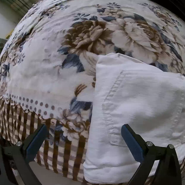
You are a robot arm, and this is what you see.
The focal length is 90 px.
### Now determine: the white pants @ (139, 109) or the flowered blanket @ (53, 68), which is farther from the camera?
the flowered blanket

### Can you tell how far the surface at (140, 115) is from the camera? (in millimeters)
122 mm

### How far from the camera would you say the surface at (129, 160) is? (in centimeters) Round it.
11 cm

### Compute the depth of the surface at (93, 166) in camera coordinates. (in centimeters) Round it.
13 cm

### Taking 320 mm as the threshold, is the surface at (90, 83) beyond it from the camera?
nope

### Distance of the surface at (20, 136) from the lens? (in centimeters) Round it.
20 cm

